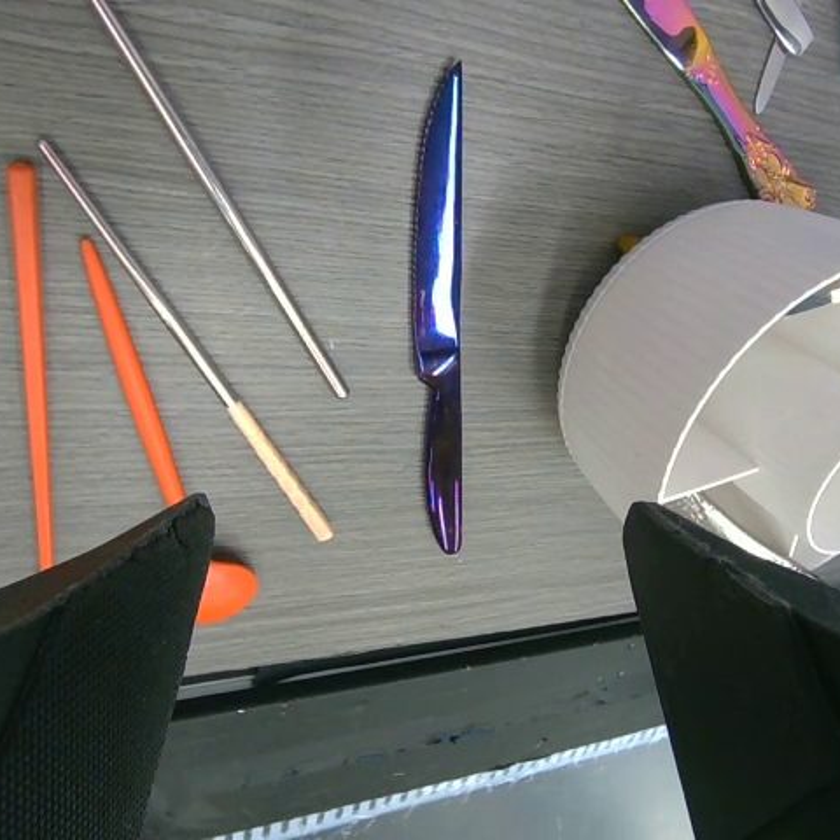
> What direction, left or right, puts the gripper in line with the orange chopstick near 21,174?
left
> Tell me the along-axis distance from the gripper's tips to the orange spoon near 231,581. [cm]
5.5
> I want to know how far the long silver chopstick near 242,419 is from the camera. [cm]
26.2
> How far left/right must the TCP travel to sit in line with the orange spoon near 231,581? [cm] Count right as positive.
-8.5
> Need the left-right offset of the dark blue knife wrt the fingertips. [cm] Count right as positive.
+0.3
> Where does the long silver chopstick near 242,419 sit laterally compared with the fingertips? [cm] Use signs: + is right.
-7.2
